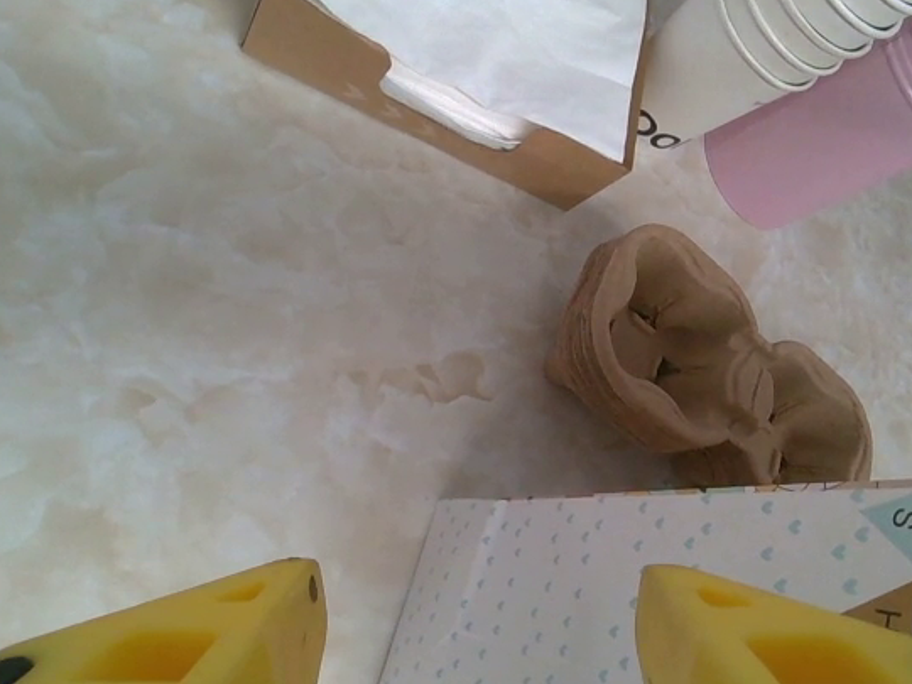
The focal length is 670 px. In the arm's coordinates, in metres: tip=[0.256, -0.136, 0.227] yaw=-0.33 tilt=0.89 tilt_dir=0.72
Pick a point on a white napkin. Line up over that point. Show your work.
White napkin: at (527, 26)
Spot straight below the gripper: (204, 559)
Error right in the picture ≈ 0.126 m
Error up in the picture ≈ 0.282 m
Picture right, in the arm's axes = (cos(yaw), sin(yaw)) = (cos(-0.33), sin(-0.33)) = (0.946, -0.324)
Picture up, in the arm's axes = (-sin(yaw), cos(yaw)) = (0.324, 0.946)
Move = error right × picture right + error up × picture up = 0.126 × (0.946, -0.324) + 0.282 × (0.324, 0.946) = (0.211, 0.226) m
Target = tip + move = (0.256, -0.136) + (0.211, 0.226) = (0.467, 0.090) m
Length of the move = √(0.211² + 0.226²) = 0.309 m
Already lined up (within 0.02 m)? 0.309 ≥ 0.02, so no
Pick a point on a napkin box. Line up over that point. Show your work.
Napkin box: at (294, 38)
Spot straight below the gripper: (204, 559)
Error right in the picture ≈ 0.007 m
Error up in the picture ≈ 0.235 m
Picture right, in the arm's axes = (cos(yaw), sin(yaw)) = (cos(-0.33), sin(-0.33)) = (0.946, -0.324)
Picture up, in the arm's axes = (-sin(yaw), cos(yaw)) = (0.324, 0.946)
Move = error right × picture right + error up × picture up = 0.007 × (0.946, -0.324) + 0.235 × (0.324, 0.946) = (0.083, 0.220) m
Target = tip + move = (0.256, -0.136) + (0.083, 0.220) = (0.339, 0.084) m
Length of the move = √(0.083² + 0.220²) = 0.235 m
Already lined up (within 0.02 m)? 0.235 ≥ 0.02, so no
